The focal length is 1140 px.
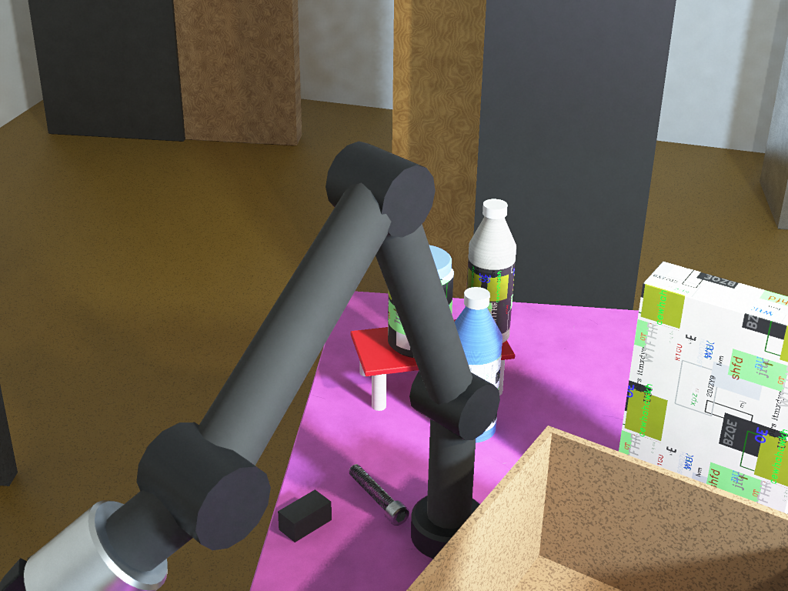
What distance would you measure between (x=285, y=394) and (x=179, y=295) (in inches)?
97.30

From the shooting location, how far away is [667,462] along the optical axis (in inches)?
47.89

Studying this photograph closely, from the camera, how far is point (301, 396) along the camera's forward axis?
282.2 cm

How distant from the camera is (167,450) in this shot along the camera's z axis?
0.771 metres

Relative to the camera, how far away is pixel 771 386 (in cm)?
110.9

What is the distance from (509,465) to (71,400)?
170.0 cm

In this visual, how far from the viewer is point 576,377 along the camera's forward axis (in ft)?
5.038

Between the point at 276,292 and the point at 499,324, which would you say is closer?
the point at 499,324

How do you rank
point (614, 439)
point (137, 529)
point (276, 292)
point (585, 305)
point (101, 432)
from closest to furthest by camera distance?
point (137, 529) → point (614, 439) → point (585, 305) → point (101, 432) → point (276, 292)

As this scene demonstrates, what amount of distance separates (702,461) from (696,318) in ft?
0.551

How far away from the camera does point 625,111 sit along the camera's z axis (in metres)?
2.105

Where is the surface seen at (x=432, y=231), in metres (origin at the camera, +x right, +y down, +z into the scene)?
(0.091, -0.150, 2.669)

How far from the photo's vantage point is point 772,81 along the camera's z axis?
4.025 meters

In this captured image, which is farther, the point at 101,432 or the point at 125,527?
the point at 101,432

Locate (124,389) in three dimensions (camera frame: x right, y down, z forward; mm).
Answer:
(-672, 235, 2838)

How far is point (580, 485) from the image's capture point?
1162 millimetres

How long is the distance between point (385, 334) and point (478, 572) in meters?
0.481
